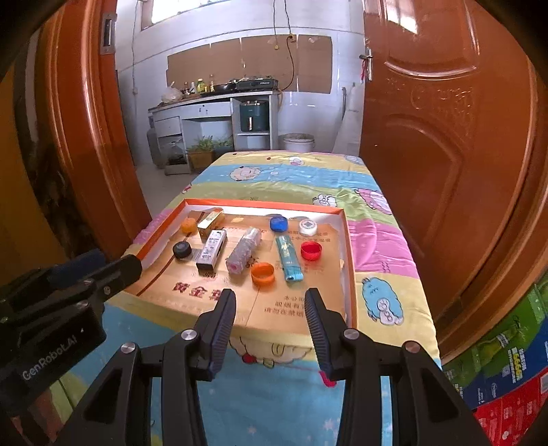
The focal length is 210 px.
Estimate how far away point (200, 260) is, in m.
0.281
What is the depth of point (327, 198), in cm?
42.4
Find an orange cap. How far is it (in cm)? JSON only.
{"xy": [262, 273], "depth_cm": 27.4}
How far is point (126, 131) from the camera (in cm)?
207.3
